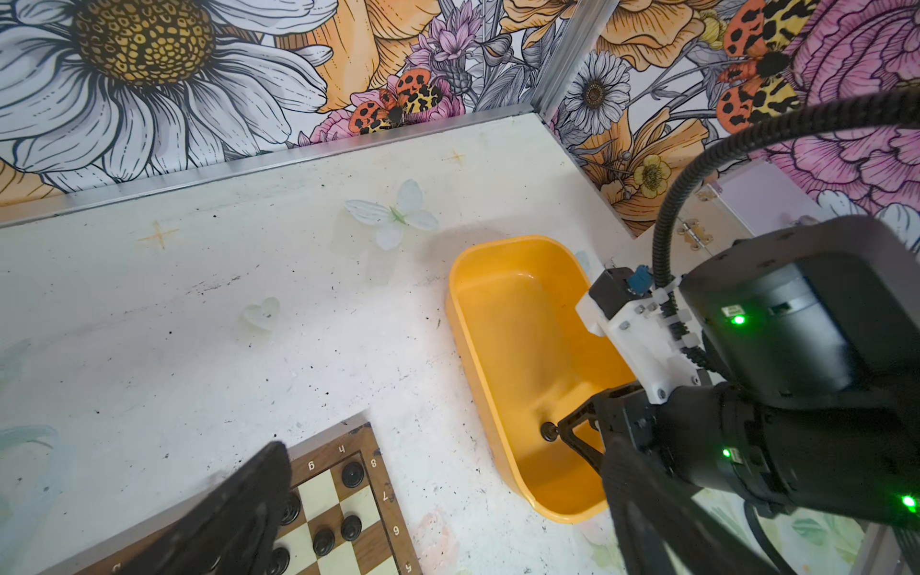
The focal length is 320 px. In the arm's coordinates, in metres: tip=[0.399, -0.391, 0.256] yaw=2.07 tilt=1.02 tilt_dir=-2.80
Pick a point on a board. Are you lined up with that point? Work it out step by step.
Board: pixel (324, 500)
Spot straight below the gripper: (385, 476)
Error right in the image ≈ -0.047 m
Error up in the image ≈ -0.015 m
Image right, in the arm's axes = (cos(yaw), sin(yaw)) = (cos(2.07), sin(2.07)) = (-0.479, 0.878)
Image up, in the arm's axes = (-sin(yaw), cos(yaw)) = (-0.878, -0.479)
Move = error right × image right + error up × image up = -0.047 × (-0.479, 0.878) + (-0.015) × (-0.878, -0.479) = (0.036, -0.034) m
New position = tip + move = (0.399, -0.391) + (0.036, -0.034) = (0.435, -0.425) m
Length of the move = √(0.036² + (-0.034)²) = 0.050 m
Lined up (within 0.02 m)? 0.050 ≥ 0.02, so no
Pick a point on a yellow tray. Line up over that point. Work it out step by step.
Yellow tray: pixel (534, 362)
Spot straight below the gripper: (385, 476)
Error right in the image ≈ 0.163 m
Error up in the image ≈ 0.105 m
Image right, in the arm's axes = (cos(yaw), sin(yaw)) = (cos(2.07), sin(2.07)) = (-0.479, 0.878)
Image up, in the arm's axes = (-sin(yaw), cos(yaw)) = (-0.878, -0.479)
Move = error right × image right + error up × image up = 0.163 × (-0.479, 0.878) + 0.105 × (-0.878, -0.479) = (-0.170, 0.093) m
New position = tip + move = (0.399, -0.391) + (-0.170, 0.093) = (0.229, -0.298) m
Length of the move = √((-0.170)² + 0.093²) = 0.194 m
Lined up to begin with (within 0.02 m)? 0.194 ≥ 0.02, so no
